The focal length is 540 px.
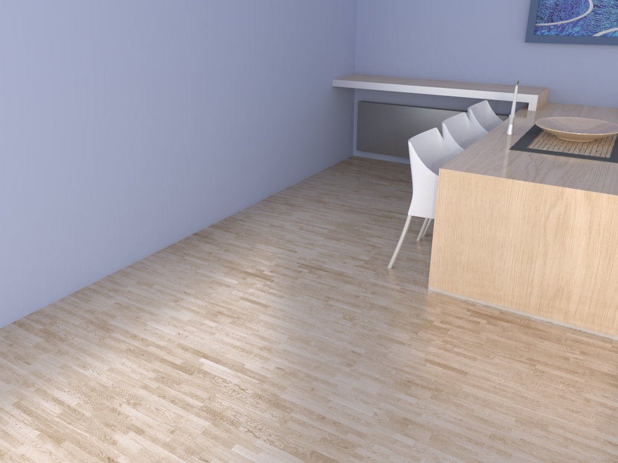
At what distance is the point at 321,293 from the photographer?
9.92 feet

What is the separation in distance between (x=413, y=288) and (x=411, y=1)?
9.87ft

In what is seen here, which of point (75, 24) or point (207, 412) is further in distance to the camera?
point (75, 24)

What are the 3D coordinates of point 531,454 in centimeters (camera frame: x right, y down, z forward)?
(81, 81, 194)

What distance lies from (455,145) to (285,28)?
1.74 meters

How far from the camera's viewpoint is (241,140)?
4055mm

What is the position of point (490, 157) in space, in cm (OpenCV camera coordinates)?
(101, -41, 296)

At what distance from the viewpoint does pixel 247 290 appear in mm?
3061

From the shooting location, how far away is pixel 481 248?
280 centimetres

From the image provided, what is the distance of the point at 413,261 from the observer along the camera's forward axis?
338 cm

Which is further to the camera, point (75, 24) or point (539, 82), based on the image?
point (539, 82)

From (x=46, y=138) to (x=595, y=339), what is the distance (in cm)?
290

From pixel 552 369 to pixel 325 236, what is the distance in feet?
5.81

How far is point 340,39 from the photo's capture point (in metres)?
4.99

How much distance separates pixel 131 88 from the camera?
10.2 feet

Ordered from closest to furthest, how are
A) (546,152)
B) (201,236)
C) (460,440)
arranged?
(460,440)
(546,152)
(201,236)

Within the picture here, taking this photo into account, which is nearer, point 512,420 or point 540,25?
point 512,420

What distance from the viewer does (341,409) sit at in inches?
85.3

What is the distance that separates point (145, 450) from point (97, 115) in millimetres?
1829

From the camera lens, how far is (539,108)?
429 centimetres

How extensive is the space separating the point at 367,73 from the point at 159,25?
2.61 m

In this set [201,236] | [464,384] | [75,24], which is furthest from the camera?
[201,236]

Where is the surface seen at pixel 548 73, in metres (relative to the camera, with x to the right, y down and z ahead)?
(2.00, -1.31, 4.45)
